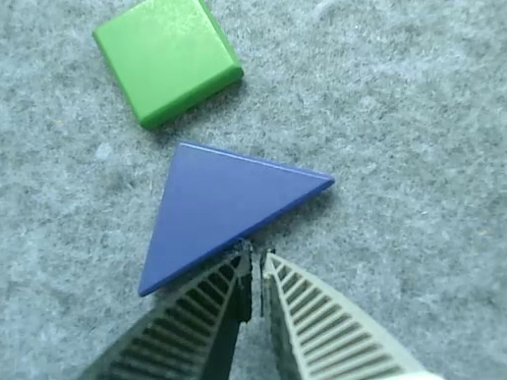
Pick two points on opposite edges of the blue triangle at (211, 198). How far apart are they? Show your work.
Physical span ~ 3.3 cm
Opposite edges: (178, 144), (238, 240)
Span in pixels = sqrt((238 - 178)**2 + (240 - 144)**2) = 113 px
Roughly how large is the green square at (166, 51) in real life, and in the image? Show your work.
Physical span ~ 3.6 cm
Opposite edges: (139, 3), (196, 105)
Span in pixels = sqrt((196 - 139)**2 + (105 - 3)**2) = 117 px
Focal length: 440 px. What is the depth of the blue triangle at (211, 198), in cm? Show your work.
Distance = focal length * physical span / span in pixels = 440 * 3.3 / 113 = 12.8 cm
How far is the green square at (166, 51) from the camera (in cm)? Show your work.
Distance = focal length * physical span / span in pixels = 440 * 3.6 / 117 = 13.5 cm
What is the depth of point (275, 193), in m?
0.126
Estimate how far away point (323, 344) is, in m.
0.088
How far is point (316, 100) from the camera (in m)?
0.138
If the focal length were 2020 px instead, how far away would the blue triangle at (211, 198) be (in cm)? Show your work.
Distance = focal length * physical span / span in pixels = 2020 * 3.3 / 113 = 59.0 cm
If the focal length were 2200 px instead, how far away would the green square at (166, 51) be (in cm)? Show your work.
Distance = focal length * physical span / span in pixels = 2200 * 3.6 / 117 = 67.7 cm
